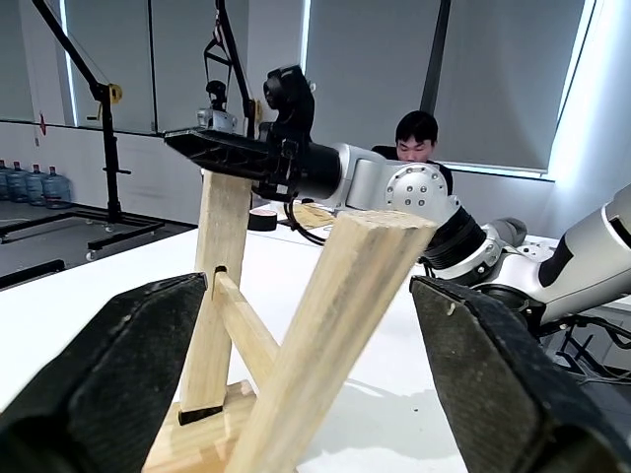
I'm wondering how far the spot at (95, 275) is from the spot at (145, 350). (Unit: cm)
57.4

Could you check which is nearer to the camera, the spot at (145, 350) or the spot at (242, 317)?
spot at (145, 350)

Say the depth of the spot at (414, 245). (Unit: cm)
13.0

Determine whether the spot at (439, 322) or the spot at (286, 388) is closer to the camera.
spot at (439, 322)

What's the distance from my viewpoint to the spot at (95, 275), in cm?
52.4

